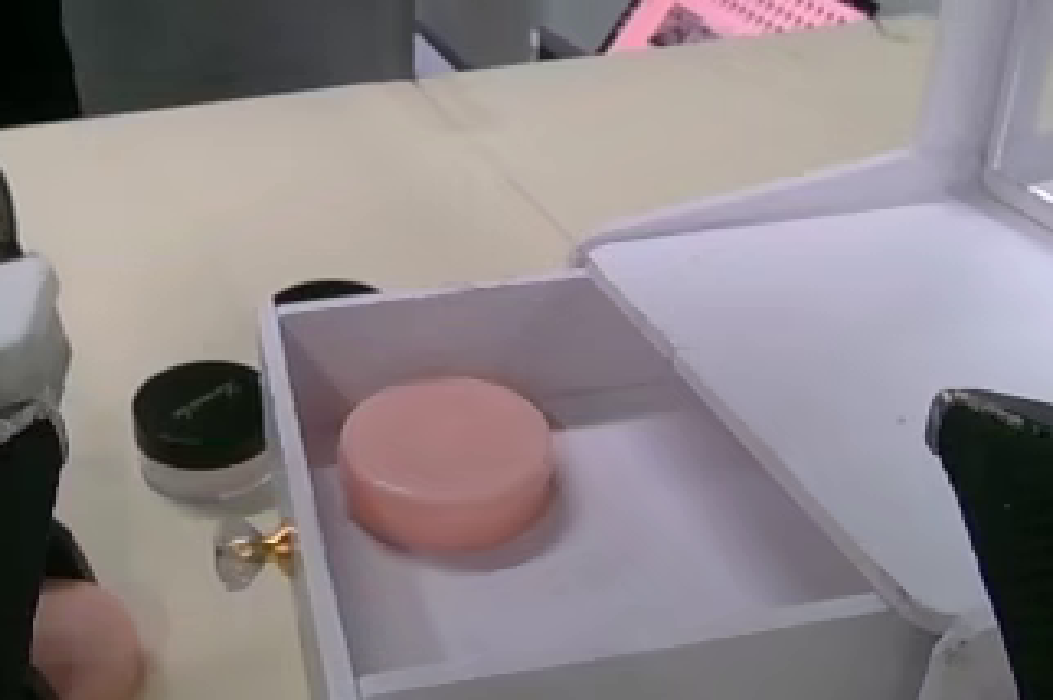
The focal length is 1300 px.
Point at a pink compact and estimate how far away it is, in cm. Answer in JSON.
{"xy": [446, 462], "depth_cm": 31.2}
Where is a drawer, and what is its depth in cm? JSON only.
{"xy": [672, 652], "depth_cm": 21.8}
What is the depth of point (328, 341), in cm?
33.0
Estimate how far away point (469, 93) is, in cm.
77.8
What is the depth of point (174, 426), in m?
0.435
